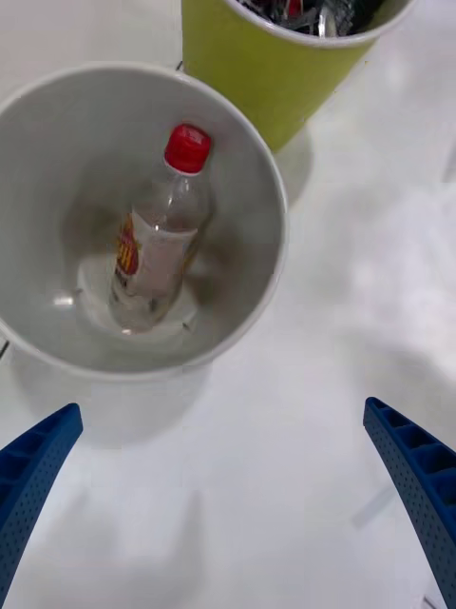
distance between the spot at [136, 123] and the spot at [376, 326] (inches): 15.1
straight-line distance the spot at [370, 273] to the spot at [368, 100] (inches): 10.0
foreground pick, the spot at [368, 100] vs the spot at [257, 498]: spot at [257, 498]
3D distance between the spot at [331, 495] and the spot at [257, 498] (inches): 3.7
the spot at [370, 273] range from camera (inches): 20.0
